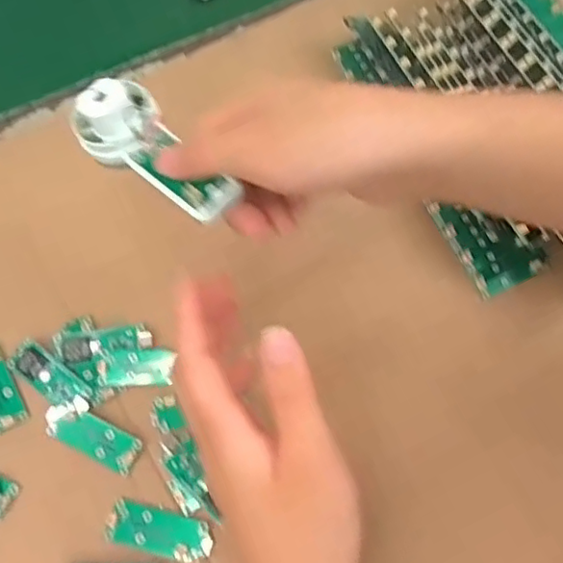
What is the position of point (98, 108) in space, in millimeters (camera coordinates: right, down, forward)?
(-83, -79, 272)

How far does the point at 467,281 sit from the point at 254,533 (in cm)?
19.8

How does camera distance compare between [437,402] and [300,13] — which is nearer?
[437,402]

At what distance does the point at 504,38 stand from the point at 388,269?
160 mm

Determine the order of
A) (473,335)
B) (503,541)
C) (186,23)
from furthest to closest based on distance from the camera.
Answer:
(186,23) > (473,335) > (503,541)

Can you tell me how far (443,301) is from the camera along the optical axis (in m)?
0.359

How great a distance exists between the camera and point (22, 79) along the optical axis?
2.114 ft

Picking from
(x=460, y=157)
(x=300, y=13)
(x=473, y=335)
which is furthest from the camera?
(x=300, y=13)

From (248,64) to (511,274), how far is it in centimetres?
22.8

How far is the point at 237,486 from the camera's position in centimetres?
24.2

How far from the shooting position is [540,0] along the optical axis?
435mm

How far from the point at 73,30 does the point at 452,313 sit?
21.35 inches

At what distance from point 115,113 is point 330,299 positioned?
166 mm

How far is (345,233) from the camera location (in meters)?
0.368

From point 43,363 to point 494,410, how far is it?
25.1 centimetres

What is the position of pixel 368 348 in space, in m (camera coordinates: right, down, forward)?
(0.052, 0.039, 0.361)

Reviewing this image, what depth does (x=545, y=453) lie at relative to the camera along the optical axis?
1.105 ft

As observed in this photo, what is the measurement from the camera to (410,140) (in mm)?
233

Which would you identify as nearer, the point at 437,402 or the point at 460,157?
the point at 460,157

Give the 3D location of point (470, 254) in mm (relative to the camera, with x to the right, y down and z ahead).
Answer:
(115, -17, 360)

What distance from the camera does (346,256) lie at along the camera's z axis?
0.367 meters

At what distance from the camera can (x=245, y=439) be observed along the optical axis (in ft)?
0.796
